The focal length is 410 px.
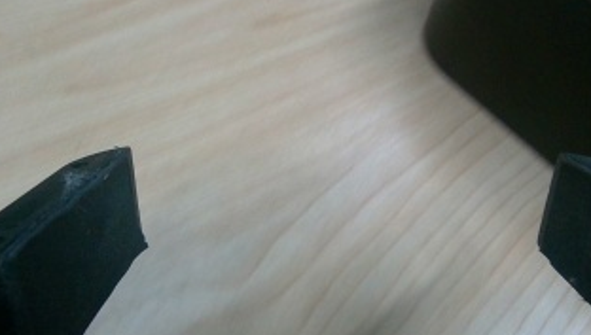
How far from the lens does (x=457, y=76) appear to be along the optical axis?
0.599 feet

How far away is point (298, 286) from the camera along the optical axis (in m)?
0.133

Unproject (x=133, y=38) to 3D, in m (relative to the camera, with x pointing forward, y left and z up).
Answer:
(0.193, 0.077, 0.061)

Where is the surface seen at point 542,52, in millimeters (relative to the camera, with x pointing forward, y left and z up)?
(145, -89, 42)

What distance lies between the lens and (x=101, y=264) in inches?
3.04

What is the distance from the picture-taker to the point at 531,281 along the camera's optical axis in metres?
0.137

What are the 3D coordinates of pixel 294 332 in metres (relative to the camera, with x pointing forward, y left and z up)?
(0.125, 0.000, -0.049)

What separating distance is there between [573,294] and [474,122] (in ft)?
0.245

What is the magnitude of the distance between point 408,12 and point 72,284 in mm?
204

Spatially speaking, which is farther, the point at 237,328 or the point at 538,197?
the point at 538,197

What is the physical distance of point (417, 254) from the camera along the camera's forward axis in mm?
141

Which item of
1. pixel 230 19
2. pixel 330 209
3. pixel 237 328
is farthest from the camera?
pixel 230 19

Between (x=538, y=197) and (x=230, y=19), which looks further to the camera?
(x=230, y=19)

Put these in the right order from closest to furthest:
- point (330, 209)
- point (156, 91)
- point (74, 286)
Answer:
1. point (74, 286)
2. point (330, 209)
3. point (156, 91)

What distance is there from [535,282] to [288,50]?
0.138m

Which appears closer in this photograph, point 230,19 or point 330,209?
point 330,209

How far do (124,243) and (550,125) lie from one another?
6.04 inches

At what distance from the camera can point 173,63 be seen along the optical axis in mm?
185

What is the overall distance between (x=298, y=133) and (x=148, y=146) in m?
0.059

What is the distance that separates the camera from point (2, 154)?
0.507 ft

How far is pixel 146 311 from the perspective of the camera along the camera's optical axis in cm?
12.6

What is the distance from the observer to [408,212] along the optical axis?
0.490 ft

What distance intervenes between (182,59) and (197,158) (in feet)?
0.185
